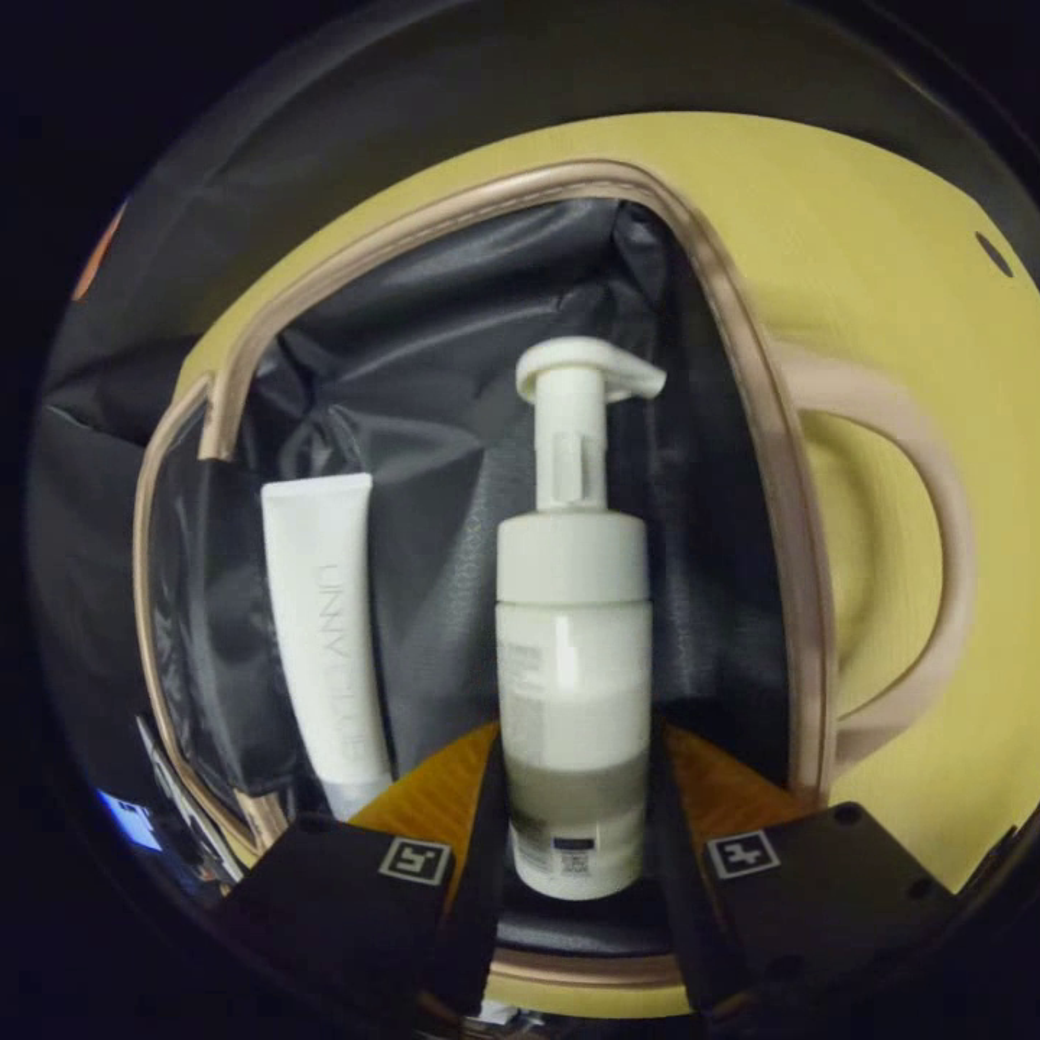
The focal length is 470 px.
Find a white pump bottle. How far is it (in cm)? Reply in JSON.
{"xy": [574, 636], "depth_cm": 10.3}
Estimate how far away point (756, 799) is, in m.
0.085
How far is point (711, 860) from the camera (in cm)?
6.4
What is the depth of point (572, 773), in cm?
9.9
